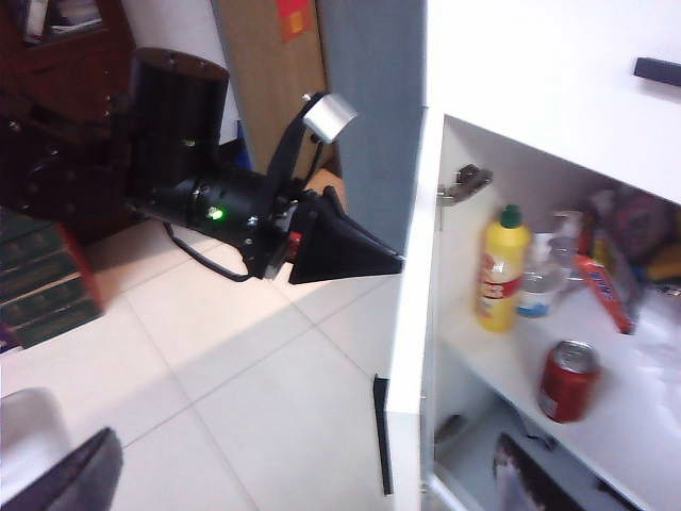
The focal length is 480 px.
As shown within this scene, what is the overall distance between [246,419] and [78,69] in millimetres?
1275

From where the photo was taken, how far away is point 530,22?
1.334 feet

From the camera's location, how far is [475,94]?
1.606 ft

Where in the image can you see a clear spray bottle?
(545, 278)

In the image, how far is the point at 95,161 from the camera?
12.46 inches

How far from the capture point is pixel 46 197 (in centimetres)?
30.3

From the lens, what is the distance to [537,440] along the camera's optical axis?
3.520 feet

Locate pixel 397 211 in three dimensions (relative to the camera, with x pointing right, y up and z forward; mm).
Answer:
(152, 127, 1441)

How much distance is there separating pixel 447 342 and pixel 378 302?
0.77 meters

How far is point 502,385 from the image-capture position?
730mm

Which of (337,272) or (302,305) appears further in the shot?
(302,305)

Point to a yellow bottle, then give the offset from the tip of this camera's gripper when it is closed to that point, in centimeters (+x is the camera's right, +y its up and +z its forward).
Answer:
[501,269], offset (23.6, 1.4, 61.4)

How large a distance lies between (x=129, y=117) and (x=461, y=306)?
1.999ft

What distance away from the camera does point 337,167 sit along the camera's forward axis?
2239 mm

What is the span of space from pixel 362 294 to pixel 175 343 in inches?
23.94

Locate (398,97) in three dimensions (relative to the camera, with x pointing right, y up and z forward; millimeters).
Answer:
(127, 382, 1183)

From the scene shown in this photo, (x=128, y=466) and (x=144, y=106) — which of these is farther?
(x=128, y=466)

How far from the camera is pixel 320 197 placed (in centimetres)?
34.6

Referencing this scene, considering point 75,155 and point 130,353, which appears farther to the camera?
point 130,353
